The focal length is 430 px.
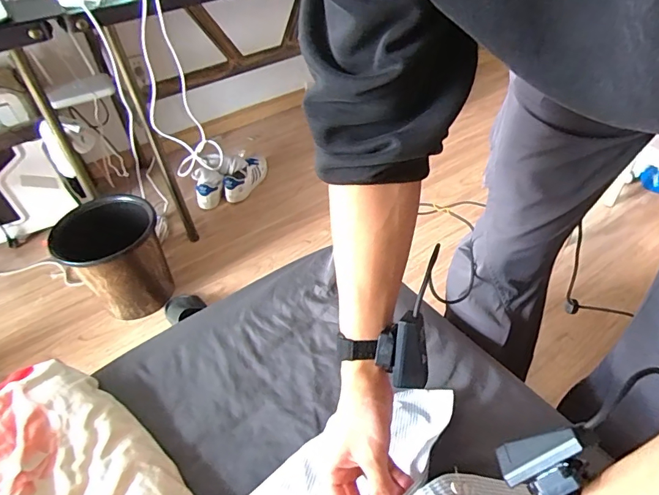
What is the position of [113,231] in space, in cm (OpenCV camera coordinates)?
(-56.0, -4.2, 112.0)

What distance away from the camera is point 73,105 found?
133.0cm

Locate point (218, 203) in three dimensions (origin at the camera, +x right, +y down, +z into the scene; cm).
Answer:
(-41.1, -16.1, 159.4)

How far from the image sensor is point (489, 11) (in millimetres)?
265

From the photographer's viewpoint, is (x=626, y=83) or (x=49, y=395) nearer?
(x=626, y=83)

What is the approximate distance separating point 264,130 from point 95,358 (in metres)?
1.178

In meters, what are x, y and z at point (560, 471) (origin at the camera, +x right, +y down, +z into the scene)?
(0.163, 0.158, 0.305)

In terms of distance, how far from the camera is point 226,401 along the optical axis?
604mm

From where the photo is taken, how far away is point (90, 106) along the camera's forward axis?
1414 mm

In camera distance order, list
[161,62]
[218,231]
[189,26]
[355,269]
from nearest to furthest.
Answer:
[355,269], [161,62], [189,26], [218,231]

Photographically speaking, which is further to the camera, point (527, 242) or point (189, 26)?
point (189, 26)

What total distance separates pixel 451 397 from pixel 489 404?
0.053m

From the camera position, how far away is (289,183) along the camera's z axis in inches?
65.89

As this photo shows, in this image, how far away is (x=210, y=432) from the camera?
0.570 meters

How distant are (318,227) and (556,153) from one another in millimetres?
1007

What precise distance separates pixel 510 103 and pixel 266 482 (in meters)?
0.564

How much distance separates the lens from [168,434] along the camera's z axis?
22.67 inches

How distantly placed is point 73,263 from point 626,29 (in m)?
1.137

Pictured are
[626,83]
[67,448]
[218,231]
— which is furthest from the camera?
[218,231]

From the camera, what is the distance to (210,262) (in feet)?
4.610

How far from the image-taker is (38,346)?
4.016 feet

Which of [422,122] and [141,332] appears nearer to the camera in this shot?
[422,122]

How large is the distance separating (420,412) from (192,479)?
299mm
